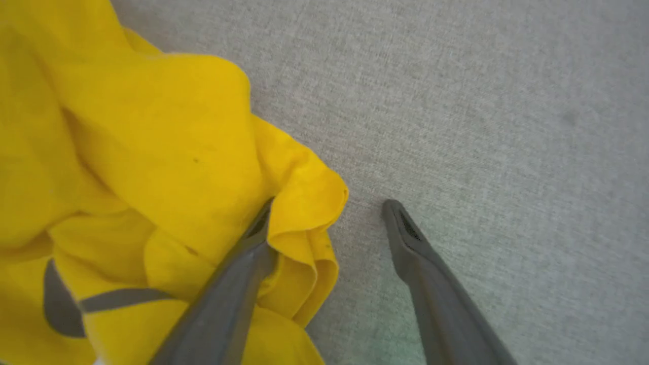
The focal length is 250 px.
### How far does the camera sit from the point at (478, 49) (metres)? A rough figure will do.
The camera is 0.11 metres from the point at (478, 49).

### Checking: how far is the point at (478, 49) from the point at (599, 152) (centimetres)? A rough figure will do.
Best guess: 7 centimetres.

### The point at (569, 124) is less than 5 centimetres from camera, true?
no

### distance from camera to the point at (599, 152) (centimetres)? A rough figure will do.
Looks like 11 centimetres.

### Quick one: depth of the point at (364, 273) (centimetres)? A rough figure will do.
It's 10 centimetres away.

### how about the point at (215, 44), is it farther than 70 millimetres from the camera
yes

